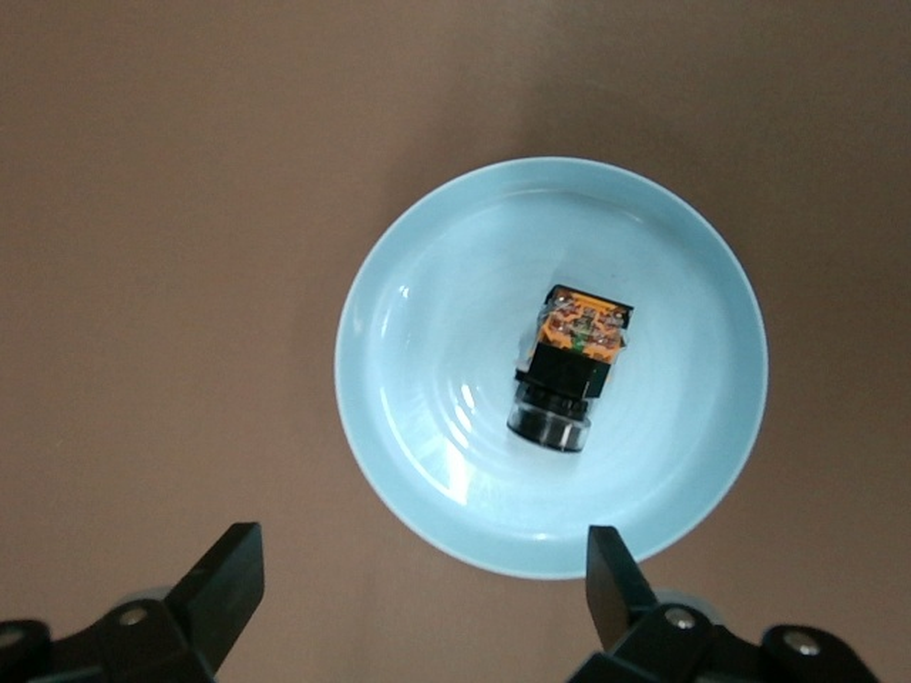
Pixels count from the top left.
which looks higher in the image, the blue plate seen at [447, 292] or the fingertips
the blue plate seen at [447, 292]
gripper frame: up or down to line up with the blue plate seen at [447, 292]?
up
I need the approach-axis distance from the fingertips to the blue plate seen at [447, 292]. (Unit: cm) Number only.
9.4
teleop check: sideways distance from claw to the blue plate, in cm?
right 0.5
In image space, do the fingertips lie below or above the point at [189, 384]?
below
